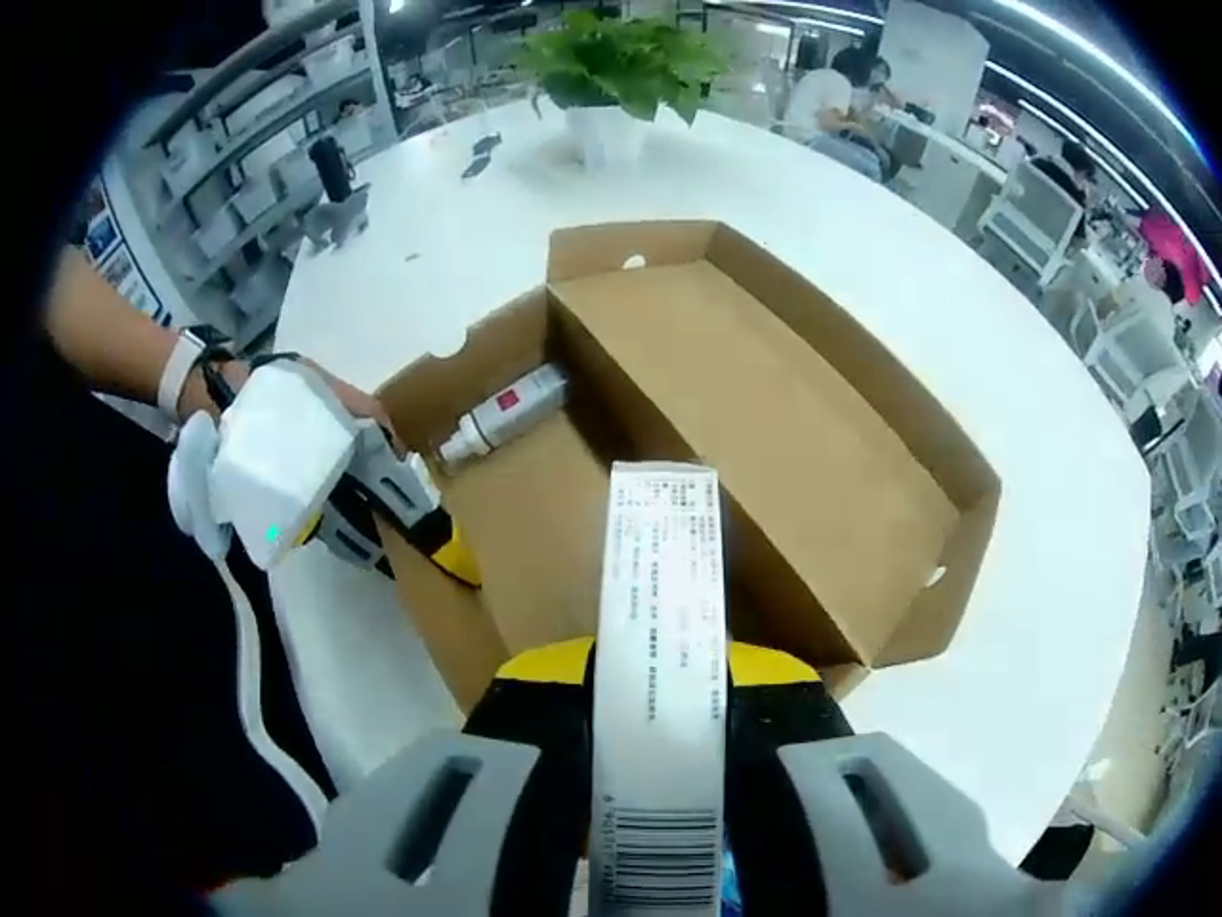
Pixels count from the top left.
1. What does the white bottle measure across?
3.5 centimeters
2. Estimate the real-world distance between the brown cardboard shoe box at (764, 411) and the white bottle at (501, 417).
18.5 centimeters
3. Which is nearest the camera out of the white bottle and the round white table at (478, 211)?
the white bottle
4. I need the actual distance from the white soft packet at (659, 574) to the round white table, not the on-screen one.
66.1 centimeters
